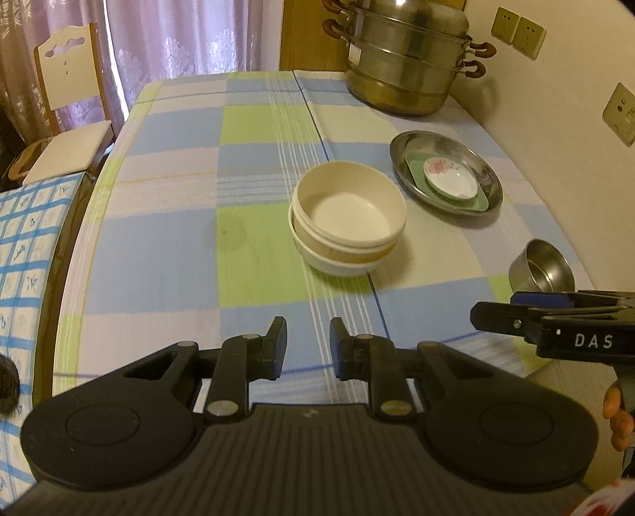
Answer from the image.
The small white flowered saucer at (450, 177) lies at roughly 47.4 cm from the camera.
Relative to the checked cloth at (178, 246), the large steel steamer pot at (405, 64) is further back by 14.1 cm.
Relative to the camera, the steel plate at (490, 179) sits at a depth of 45.2 cm.
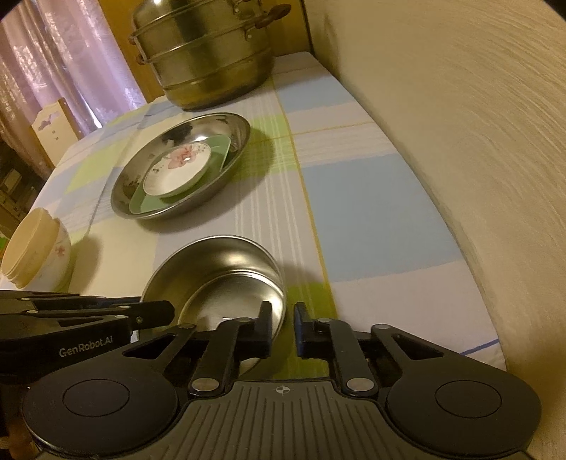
The spot at pixel (292, 343) lies at roughly 18.1 cm from the camera.
Relative to the camera, the tiered steamer pot at (212, 64) sits at a depth of 39.0 cm.
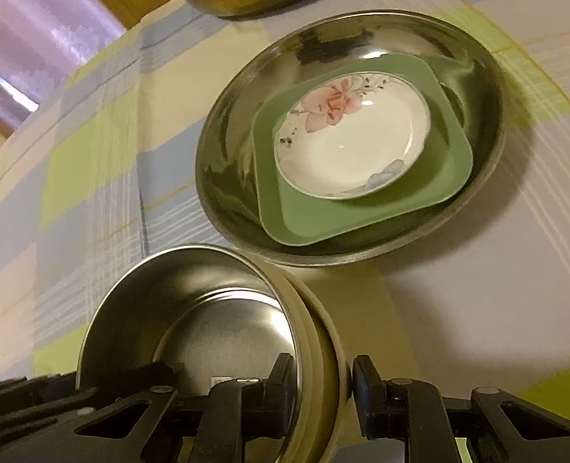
The spot at pixel (311, 82) lies at roughly 29.4 cm from the camera.
Relative to the camera, the wide shallow steel basin at (483, 63) sits at a depth of 21.0 cm.
